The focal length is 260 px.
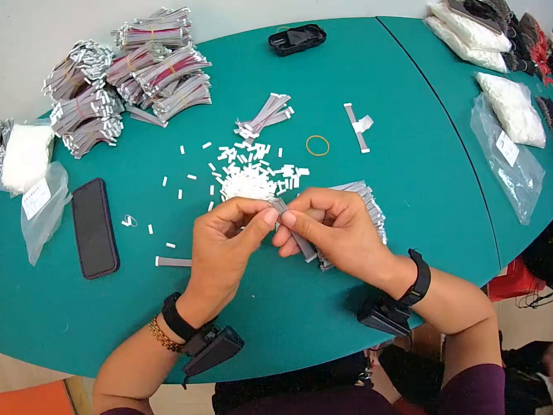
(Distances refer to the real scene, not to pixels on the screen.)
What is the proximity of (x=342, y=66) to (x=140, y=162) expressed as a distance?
392mm

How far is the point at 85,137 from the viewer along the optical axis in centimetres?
33.9

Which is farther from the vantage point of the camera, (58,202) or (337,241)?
(58,202)

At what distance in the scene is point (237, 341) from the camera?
22.8 cm

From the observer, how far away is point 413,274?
0.771 ft

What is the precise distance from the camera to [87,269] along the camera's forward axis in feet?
1.010

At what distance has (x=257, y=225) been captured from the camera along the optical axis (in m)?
0.233

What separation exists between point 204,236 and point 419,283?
0.761 feet

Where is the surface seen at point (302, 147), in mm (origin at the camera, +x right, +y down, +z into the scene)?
(39, -86, 364)

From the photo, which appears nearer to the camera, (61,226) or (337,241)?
(337,241)

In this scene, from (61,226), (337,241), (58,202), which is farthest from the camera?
(61,226)

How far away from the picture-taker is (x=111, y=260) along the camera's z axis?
0.311 m

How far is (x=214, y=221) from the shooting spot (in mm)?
243

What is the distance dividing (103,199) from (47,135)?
0.207 m

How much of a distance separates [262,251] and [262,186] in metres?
0.098

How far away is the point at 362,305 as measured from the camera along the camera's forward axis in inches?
10.56

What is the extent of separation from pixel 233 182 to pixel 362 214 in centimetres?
18.5

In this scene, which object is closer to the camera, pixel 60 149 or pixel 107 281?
pixel 107 281

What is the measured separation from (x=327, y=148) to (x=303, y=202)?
154 millimetres

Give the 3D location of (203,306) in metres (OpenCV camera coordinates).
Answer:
(-0.067, 0.097, 0.225)

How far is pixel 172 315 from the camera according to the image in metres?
0.234

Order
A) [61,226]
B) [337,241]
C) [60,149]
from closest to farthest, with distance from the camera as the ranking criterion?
1. [337,241]
2. [61,226]
3. [60,149]

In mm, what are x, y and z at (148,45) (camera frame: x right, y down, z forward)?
(-171, -228, 270)
